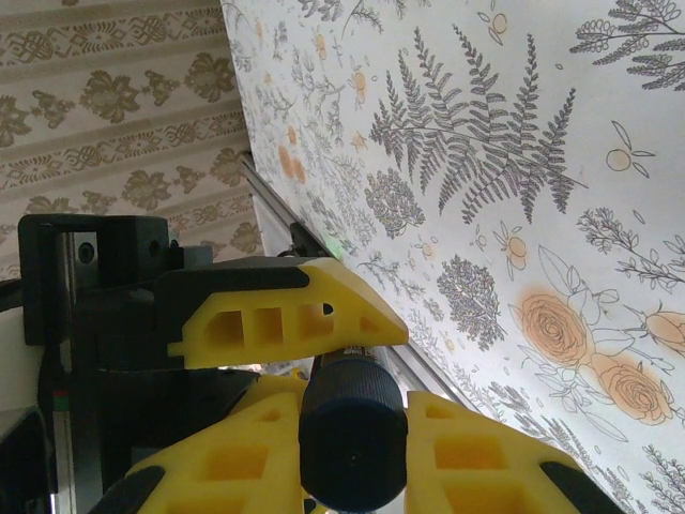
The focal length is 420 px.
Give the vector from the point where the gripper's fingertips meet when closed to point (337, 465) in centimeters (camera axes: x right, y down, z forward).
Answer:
(-0.3, 0.5, -1.2)

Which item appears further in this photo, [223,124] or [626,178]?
[223,124]

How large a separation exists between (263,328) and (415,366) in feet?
0.899

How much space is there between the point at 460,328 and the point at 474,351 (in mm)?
17

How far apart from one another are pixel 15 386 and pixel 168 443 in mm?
41

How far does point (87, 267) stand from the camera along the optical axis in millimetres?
117

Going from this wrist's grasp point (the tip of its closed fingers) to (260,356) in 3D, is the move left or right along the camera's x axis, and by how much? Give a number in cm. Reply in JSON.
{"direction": "left", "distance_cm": 2.4}

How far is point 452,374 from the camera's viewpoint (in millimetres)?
312

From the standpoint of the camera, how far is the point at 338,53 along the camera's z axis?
295 millimetres

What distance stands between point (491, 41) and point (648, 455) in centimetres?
19.2

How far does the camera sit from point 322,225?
0.453 m

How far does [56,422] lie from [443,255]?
8.46 inches

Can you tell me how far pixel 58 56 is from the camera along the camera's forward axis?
50.7 cm

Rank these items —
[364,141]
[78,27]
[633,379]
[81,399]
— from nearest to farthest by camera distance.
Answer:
[81,399] < [633,379] < [364,141] < [78,27]

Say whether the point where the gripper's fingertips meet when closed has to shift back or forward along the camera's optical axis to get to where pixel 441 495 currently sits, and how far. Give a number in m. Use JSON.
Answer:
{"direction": "back", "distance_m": 0.035}

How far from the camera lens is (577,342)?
19.3 cm

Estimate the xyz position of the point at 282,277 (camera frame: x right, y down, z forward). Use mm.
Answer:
(-17, 6, 112)

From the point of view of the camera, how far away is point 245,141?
2.220 feet

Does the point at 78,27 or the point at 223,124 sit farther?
the point at 223,124

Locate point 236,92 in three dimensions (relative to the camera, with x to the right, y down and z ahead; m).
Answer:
(-0.166, -0.249, 0.631)

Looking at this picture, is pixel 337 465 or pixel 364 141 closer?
pixel 337 465

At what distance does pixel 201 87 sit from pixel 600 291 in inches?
23.37

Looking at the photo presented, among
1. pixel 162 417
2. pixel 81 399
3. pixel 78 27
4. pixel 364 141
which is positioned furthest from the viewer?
pixel 78 27

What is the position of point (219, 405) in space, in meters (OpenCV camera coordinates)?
(-0.041, 0.049, 0.137)

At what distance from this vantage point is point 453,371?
308 millimetres

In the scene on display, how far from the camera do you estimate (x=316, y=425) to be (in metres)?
0.081

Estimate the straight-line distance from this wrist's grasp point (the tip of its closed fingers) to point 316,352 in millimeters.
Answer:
26
